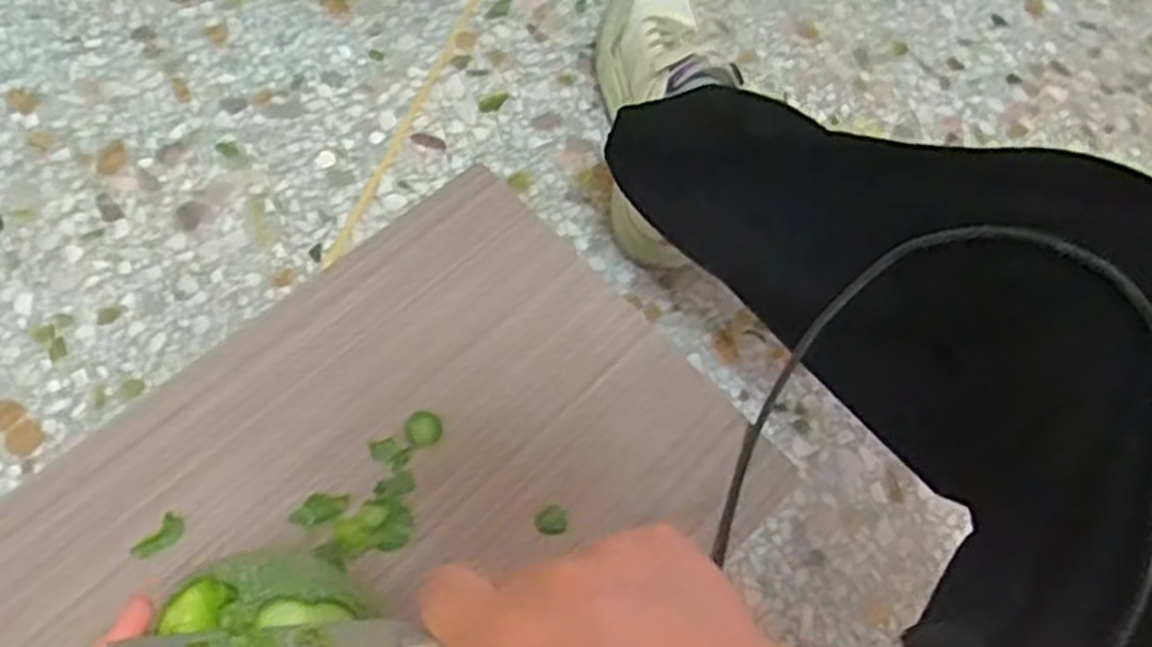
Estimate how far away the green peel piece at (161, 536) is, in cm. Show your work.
Opposite edges: (180, 514), (137, 558)
Real size ≈ 3.0 cm
Size in the image = √((180 - 137)² + (558 - 514)²) = 62 px
Focal length ≈ 890 px
Distance = focal length × real size / size in the image = 890 × 3.0 / 62 = 43.1 cm
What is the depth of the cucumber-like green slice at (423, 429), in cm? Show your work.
Opposite edges: (403, 429), (443, 429)
Real size ≈ 2.1 cm
Size in the image = 443 - 403 = 40 px
Distance = focal length × real size / size in the image = 890 × 2.1 / 40 = 46.7 cm
